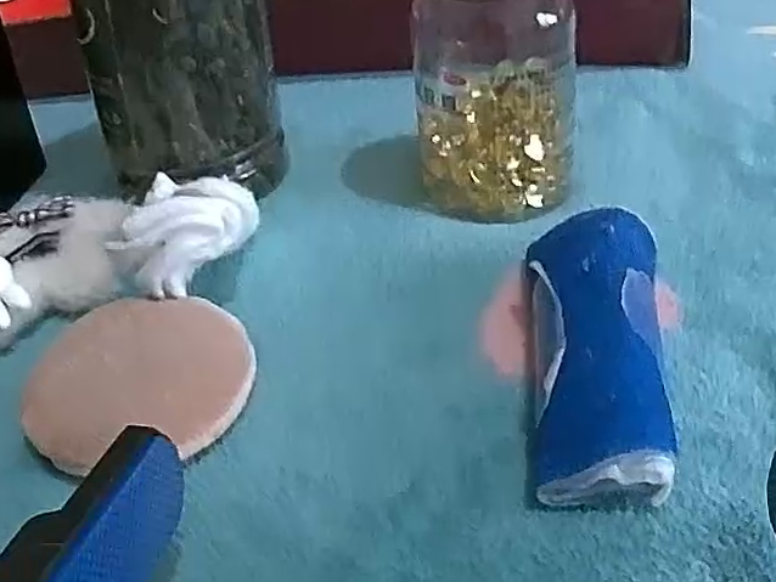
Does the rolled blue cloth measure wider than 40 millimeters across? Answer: nope
